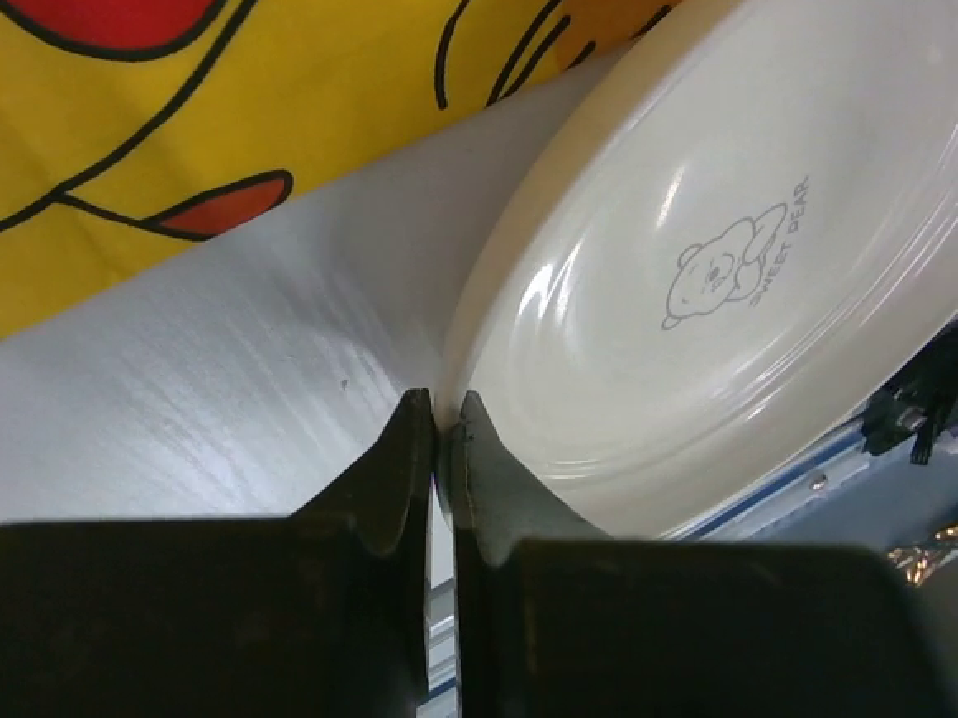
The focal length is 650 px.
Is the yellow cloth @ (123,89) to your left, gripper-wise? yes
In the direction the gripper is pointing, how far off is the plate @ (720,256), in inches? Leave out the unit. 1.7
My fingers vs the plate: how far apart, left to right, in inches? 2.9 to the right
